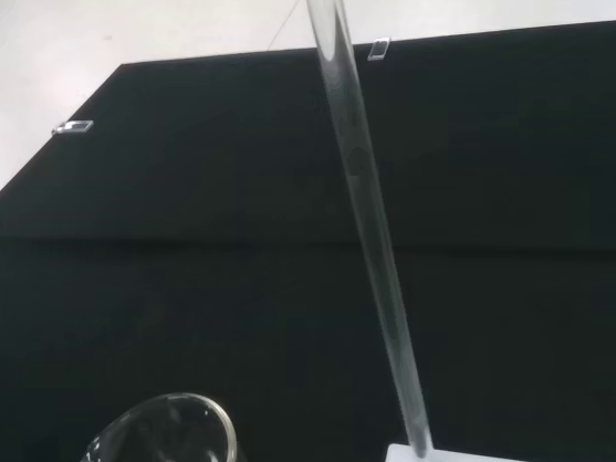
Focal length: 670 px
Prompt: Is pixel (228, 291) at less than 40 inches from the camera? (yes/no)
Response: Yes.

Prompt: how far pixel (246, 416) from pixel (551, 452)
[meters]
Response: 0.175 meters.

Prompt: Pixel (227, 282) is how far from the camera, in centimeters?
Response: 51.3 centimeters.

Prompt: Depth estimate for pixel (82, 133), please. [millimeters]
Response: 763 millimeters.

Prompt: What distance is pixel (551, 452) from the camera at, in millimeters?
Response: 354 millimeters.

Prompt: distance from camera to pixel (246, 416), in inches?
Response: 16.3 inches.

